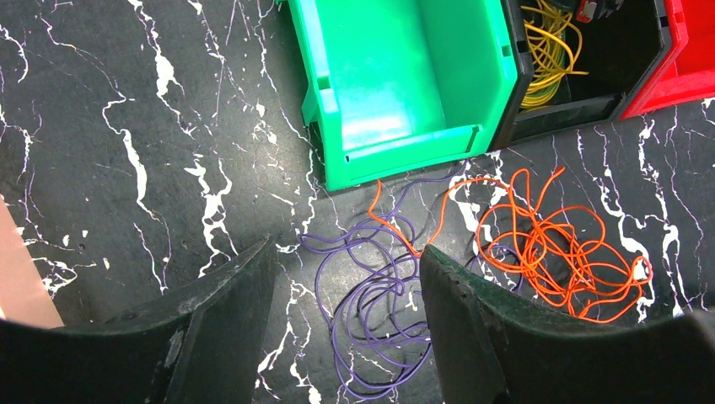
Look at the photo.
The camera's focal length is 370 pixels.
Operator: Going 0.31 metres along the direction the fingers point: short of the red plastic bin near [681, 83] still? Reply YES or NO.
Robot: NO
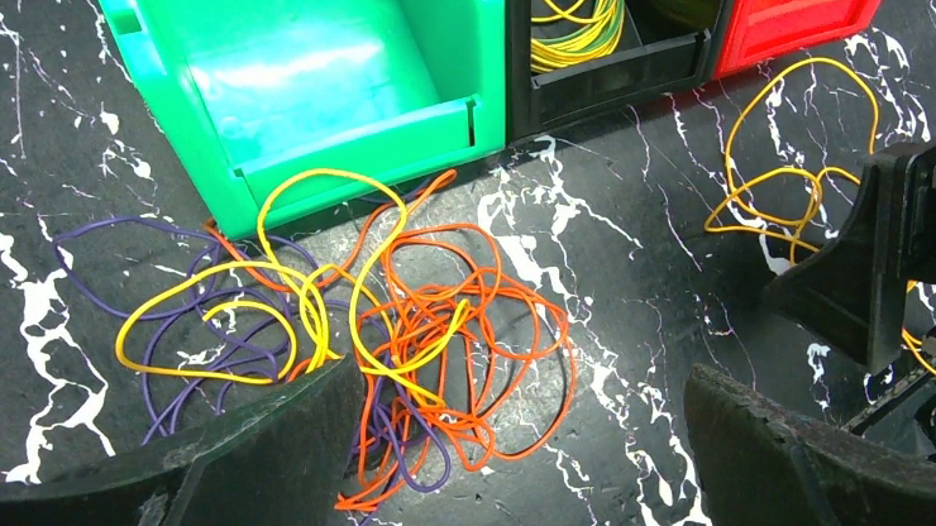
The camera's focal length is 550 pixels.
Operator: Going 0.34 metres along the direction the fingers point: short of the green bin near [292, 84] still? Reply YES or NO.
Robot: NO
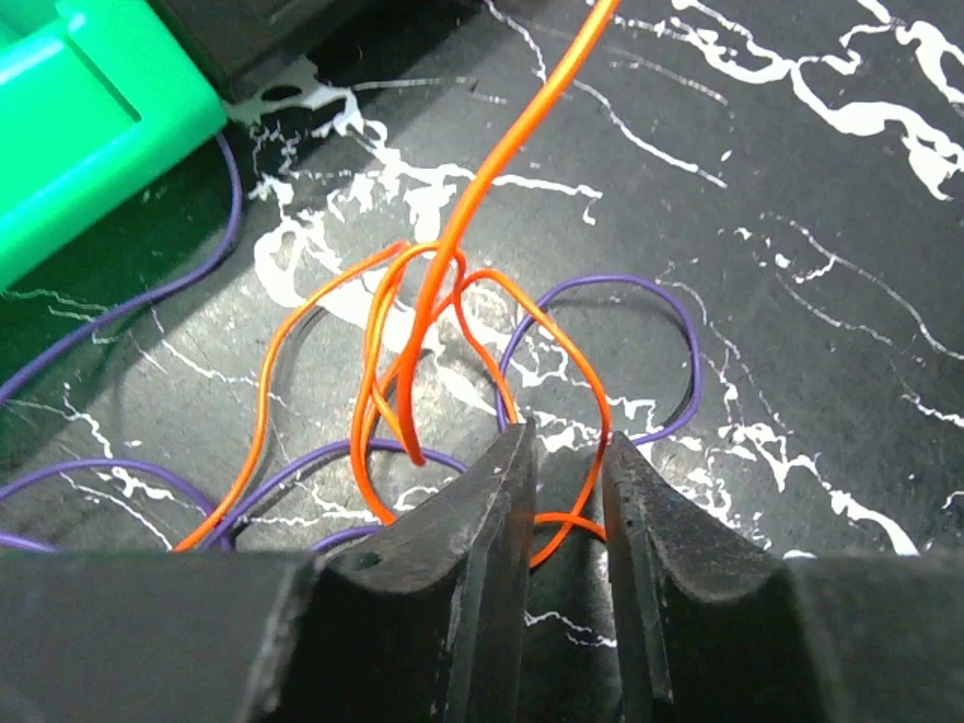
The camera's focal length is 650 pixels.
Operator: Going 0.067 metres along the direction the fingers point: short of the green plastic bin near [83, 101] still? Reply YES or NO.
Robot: NO
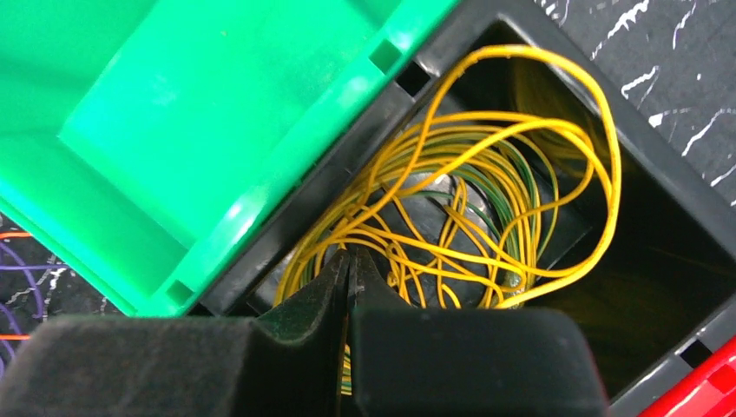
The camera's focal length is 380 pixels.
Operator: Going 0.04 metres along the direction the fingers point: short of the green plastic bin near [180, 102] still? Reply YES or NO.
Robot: YES
